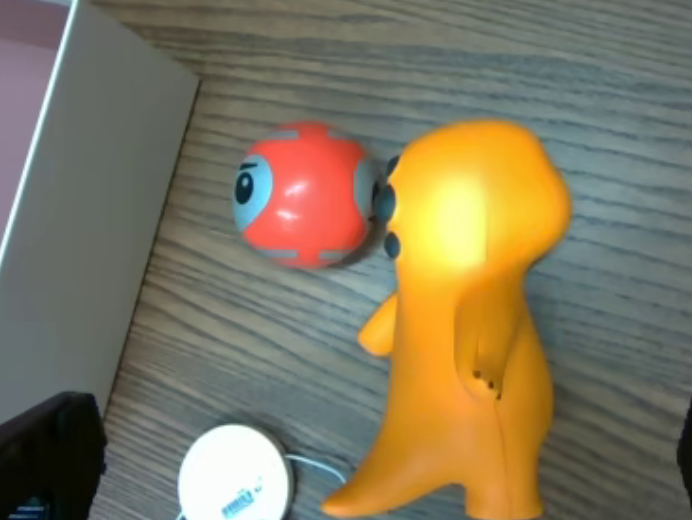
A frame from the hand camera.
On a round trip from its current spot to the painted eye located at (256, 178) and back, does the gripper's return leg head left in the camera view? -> no
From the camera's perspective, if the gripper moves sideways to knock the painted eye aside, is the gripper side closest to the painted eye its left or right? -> left
